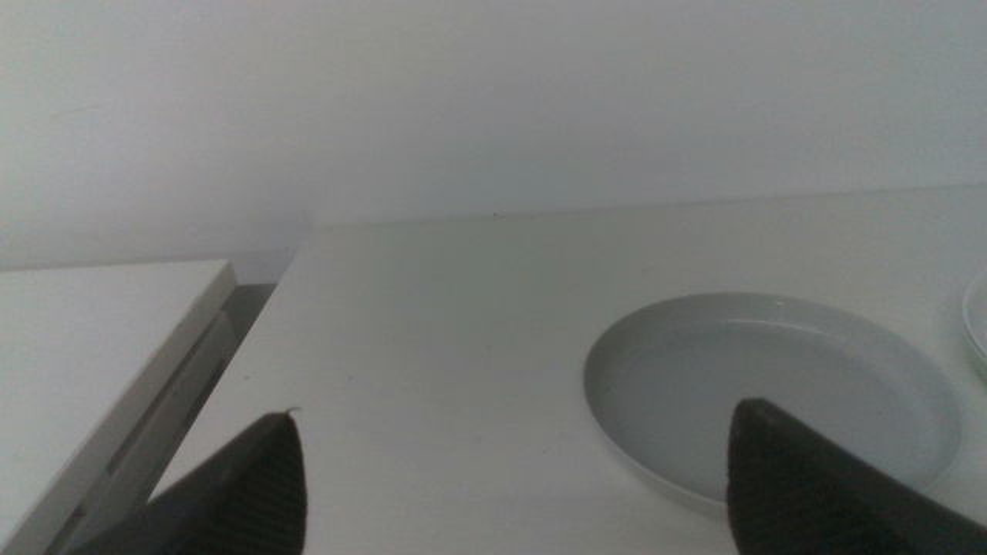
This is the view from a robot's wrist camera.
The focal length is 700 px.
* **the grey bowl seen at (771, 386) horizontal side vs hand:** Right.
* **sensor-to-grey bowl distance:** 38.6 centimeters.
